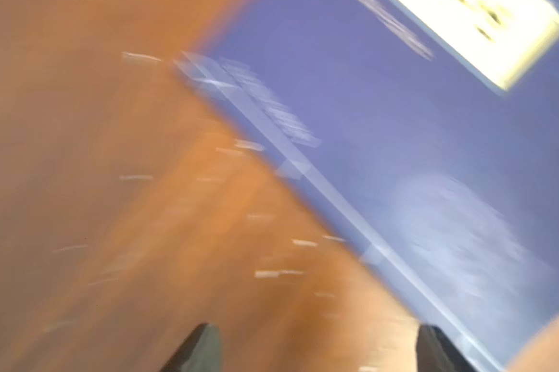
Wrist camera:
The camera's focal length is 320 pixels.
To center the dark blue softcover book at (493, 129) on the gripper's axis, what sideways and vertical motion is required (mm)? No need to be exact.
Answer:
right: 83 millimeters / up: 22 millimeters
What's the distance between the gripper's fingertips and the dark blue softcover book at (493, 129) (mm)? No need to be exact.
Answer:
approx. 116 millimeters
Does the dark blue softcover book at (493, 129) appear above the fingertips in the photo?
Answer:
yes
